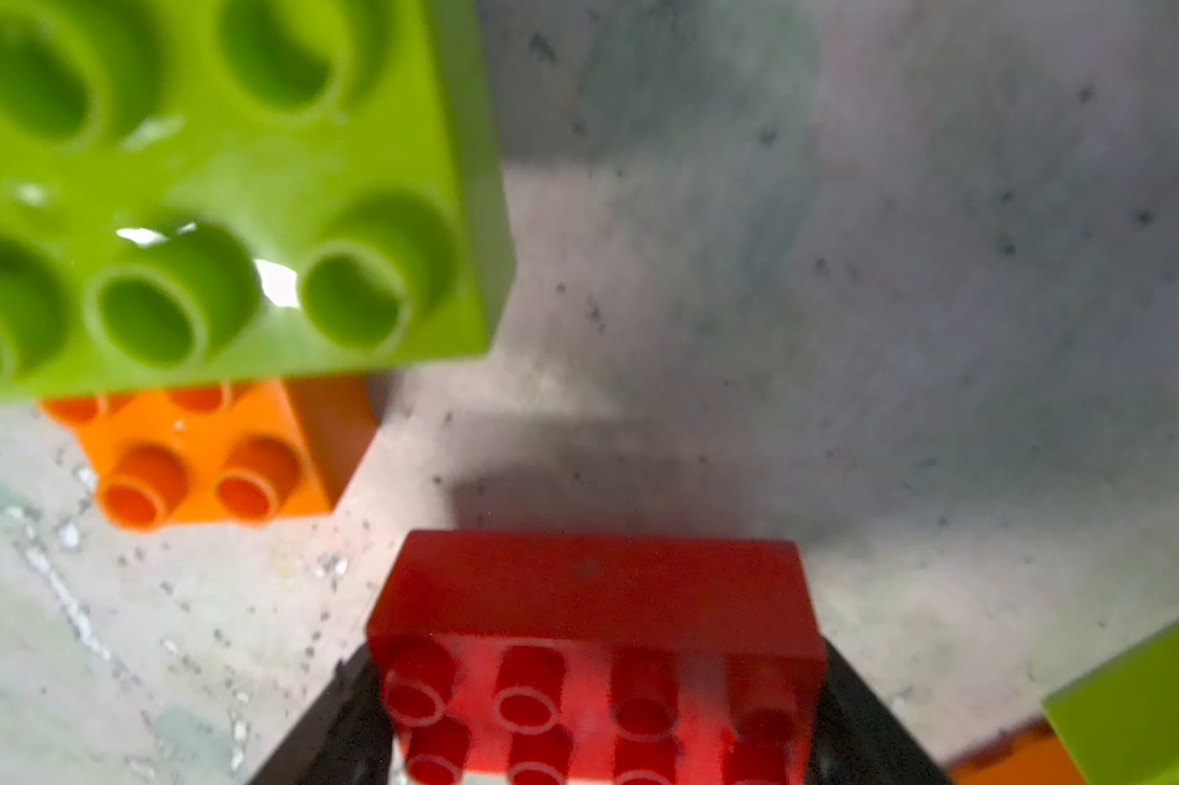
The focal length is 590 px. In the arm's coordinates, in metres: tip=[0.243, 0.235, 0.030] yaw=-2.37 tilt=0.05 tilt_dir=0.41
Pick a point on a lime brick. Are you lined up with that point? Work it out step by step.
Lime brick: at (115, 152)
Where the gripper would land: (582, 661)
Offset right in the picture ≈ -0.033 m
Offset up in the picture ≈ 0.078 m
Picture right, in the arm's axes = (cos(yaw), sin(yaw)) = (cos(-2.37), sin(-2.37)) = (-0.717, -0.697)
Picture up, in the arm's axes = (-sin(yaw), cos(yaw)) = (0.697, -0.717)
Move = offset right × picture right + offset up × picture up = -0.033 × (-0.717, -0.697) + 0.078 × (0.697, -0.717) = (0.078, -0.033) m
New position = tip + move = (0.243, 0.235) + (0.078, -0.033) = (0.321, 0.202) m
Length of the move = √(0.078² + (-0.033)²) = 0.085 m
Lined up (within 0.02 m)? 0.085 ≥ 0.02, so no
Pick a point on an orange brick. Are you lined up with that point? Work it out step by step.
Orange brick: at (248, 452)
Where the gripper would land: (582, 661)
Offset right in the picture ≈ -0.044 m
Offset up in the picture ≈ 0.039 m
Picture right, in the arm's axes = (cos(yaw), sin(yaw)) = (cos(-2.37), sin(-2.37)) = (-0.717, -0.697)
Picture up, in the arm's axes = (-sin(yaw), cos(yaw)) = (0.697, -0.717)
Move = offset right × picture right + offset up × picture up = -0.044 × (-0.717, -0.697) + 0.039 × (0.697, -0.717) = (0.059, 0.003) m
New position = tip + move = (0.243, 0.235) + (0.059, 0.003) = (0.302, 0.238) m
Length of the move = √(0.059² + 0.003²) = 0.059 m
Lined up (within 0.02 m)? 0.059 ≥ 0.02, so no
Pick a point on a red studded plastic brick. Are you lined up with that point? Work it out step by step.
Red studded plastic brick: at (625, 662)
Where the gripper would land: (582, 661)
Offset right in the picture ≈ 0.006 m
Offset up in the picture ≈ 0.015 m
Picture right, in the arm's axes = (cos(yaw), sin(yaw)) = (cos(-2.37), sin(-2.37)) = (-0.717, -0.697)
Picture up, in the arm's axes = (-sin(yaw), cos(yaw)) = (0.697, -0.717)
Move = offset right × picture right + offset up × picture up = 0.006 × (-0.717, -0.697) + 0.015 × (0.697, -0.717) = (0.006, -0.015) m
New position = tip + move = (0.243, 0.235) + (0.006, -0.015) = (0.249, 0.220) m
Length of the move = √(0.006² + (-0.015)²) = 0.016 m
Lined up (within 0.02 m)? 0.016 < 0.02, so yes
